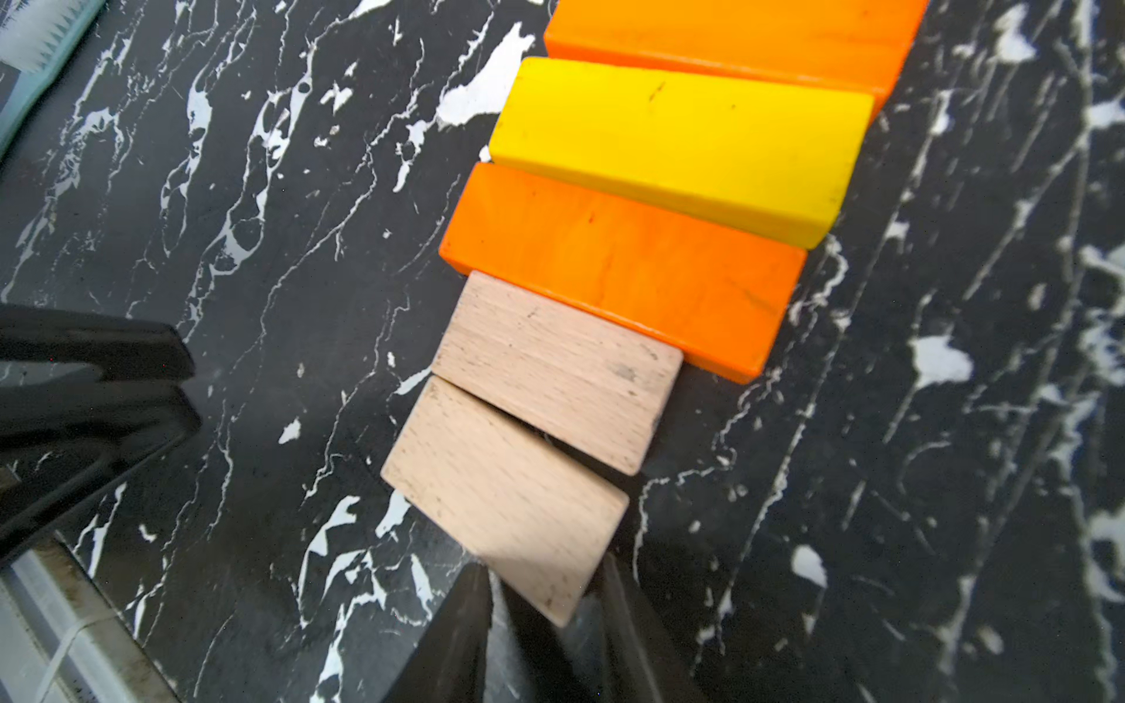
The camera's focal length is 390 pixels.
Operator: Measure the width of the orange bar at (685, 279) from the image. Answer in cm. A rough figure will do. Tell me briefly.
Robot: 3 cm
Operator: Need depth of the wood block at (513, 499) from the camera. Answer in cm. A rough figure will do. Tell me briefly.
Robot: Roughly 9 cm from the viewpoint.
Operator: Can you tell how far the orange bar at (685, 279) is from the camera? Answer in cm. A rough figure will do. Tell me briefly.
Robot: Estimated at 9 cm.
Operator: How long is the orange bar at (685, 279) please? Answer in cm. A rough figure will do. Tell me briefly.
Robot: Probably 9 cm.
